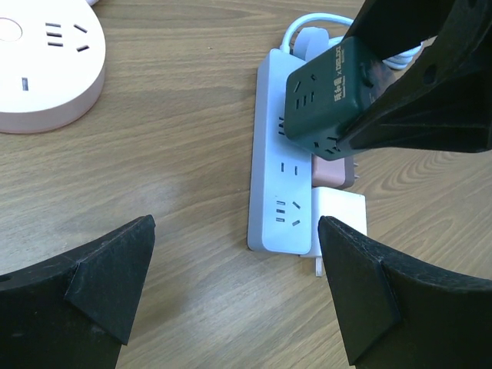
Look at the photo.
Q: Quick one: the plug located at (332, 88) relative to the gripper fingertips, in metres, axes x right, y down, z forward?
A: (0.056, -0.076, 0.029)
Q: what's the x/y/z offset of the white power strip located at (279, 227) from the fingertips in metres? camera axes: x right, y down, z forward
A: (0.028, 0.011, 0.069)
